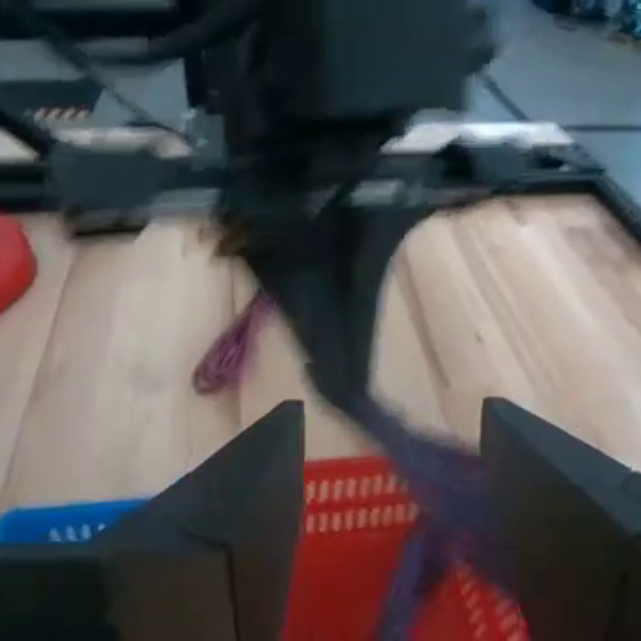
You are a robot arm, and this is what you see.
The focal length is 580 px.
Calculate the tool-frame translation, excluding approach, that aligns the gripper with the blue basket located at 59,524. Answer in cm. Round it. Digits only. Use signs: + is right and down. [-14, +12]
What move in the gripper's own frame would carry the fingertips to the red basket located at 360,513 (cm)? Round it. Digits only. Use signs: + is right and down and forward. [+0, +15, +16]
